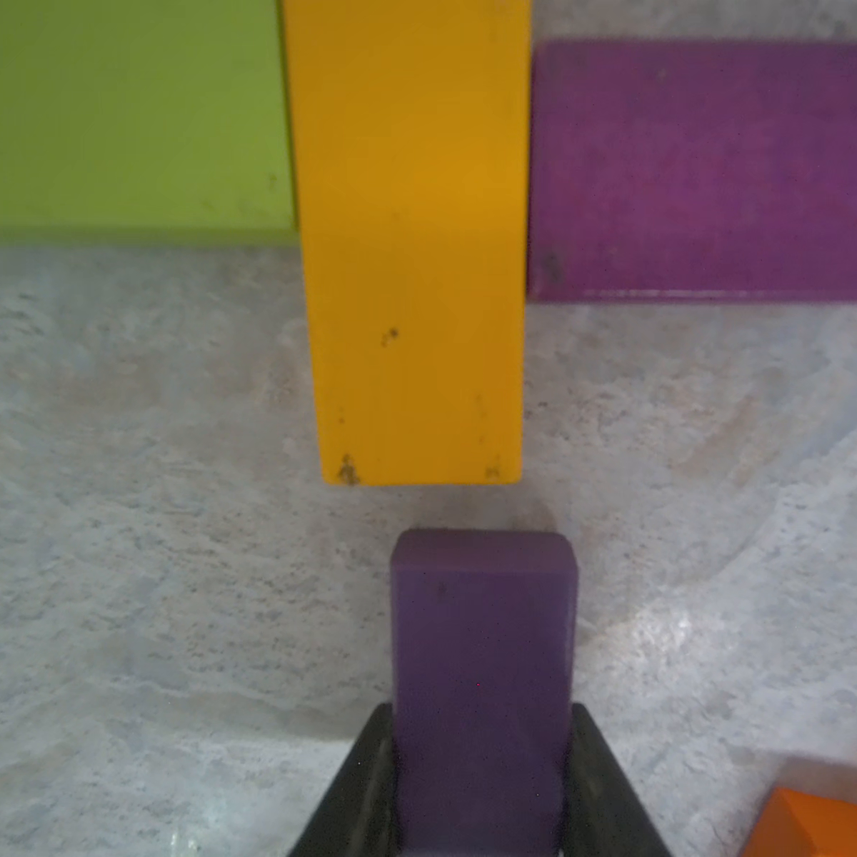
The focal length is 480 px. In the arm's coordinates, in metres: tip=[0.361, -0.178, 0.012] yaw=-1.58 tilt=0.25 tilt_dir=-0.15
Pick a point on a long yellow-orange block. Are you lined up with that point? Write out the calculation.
Long yellow-orange block: pixel (408, 76)
Going straight down, the gripper lands at: (486, 722)
Offset right in the image ≈ -0.010 m
Offset up in the image ≈ 0.098 m
Image right, in the arm's axes = (cos(yaw), sin(yaw)) = (cos(-1.58), sin(-1.58)) = (-0.009, -1.000)
Image up, in the arm's axes = (-sin(yaw), cos(yaw)) = (1.000, -0.009)
Move = offset right × image right + offset up × image up = -0.010 × (-0.009, -1.000) + 0.098 × (1.000, -0.009) = (0.098, 0.009) m
Target = tip + move = (0.361, -0.178) + (0.098, 0.009) = (0.459, -0.169) m
Distance to move = √(0.098² + 0.009²) = 0.098 m
Lined up (within 0.02 m)? 0.098 ≥ 0.02, so no
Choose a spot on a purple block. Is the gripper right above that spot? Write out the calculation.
Purple block: pixel (741, 171)
Going straight down, the gripper lands at: (486, 722)
Offset right in the image ≈ 0.032 m
Offset up in the image ≈ 0.089 m
Image right, in the arm's axes = (cos(yaw), sin(yaw)) = (cos(-1.58), sin(-1.58)) = (-0.009, -1.000)
Image up, in the arm's axes = (-sin(yaw), cos(yaw)) = (1.000, -0.009)
Move = offset right × image right + offset up × image up = 0.032 × (-0.009, -1.000) + 0.089 × (1.000, -0.009) = (0.089, -0.033) m
Target = tip + move = (0.361, -0.178) + (0.089, -0.033) = (0.450, -0.211) m
Distance to move = √(0.089² + (-0.033)²) = 0.095 m
Lined up (within 0.02 m)? 0.095 ≥ 0.02, so no
